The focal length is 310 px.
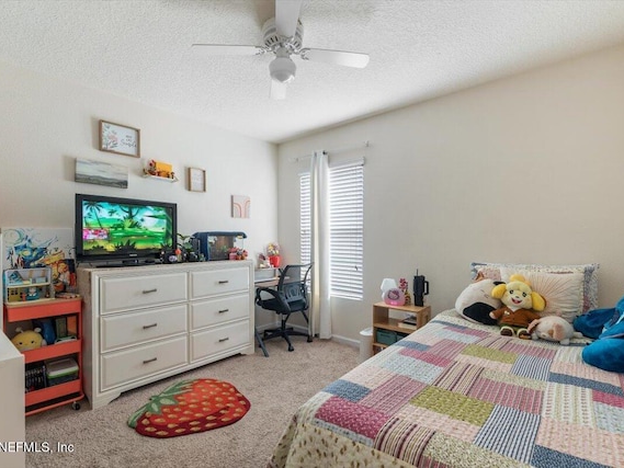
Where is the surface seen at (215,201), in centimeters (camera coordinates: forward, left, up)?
(370, 116, 40)

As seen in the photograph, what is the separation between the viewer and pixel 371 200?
351cm

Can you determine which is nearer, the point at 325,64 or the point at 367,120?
the point at 325,64

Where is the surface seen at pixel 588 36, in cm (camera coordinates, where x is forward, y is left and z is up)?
(214, -185, 132)

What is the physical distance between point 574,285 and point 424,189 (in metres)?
1.42

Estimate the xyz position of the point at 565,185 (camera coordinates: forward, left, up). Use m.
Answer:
(2.42, -1.92, 0.37)

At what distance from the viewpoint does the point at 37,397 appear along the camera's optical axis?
7.01 ft

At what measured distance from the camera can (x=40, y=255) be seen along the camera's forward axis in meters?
2.43

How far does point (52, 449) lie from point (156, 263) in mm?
1431

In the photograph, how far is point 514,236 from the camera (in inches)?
104

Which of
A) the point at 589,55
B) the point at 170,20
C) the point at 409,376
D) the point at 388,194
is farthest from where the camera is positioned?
the point at 388,194

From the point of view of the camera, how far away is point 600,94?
230 cm

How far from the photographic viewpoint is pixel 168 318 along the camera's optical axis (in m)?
2.69

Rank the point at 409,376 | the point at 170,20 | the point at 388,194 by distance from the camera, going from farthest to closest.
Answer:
the point at 388,194 > the point at 170,20 > the point at 409,376

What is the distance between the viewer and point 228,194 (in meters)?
3.84

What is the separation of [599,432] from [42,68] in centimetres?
384

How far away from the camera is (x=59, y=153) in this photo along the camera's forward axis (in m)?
2.57

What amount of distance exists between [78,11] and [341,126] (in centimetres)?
263

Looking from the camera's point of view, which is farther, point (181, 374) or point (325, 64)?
point (181, 374)

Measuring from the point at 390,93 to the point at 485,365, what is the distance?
7.86 feet

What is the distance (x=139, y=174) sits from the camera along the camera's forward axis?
305cm

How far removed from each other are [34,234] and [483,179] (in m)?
3.77
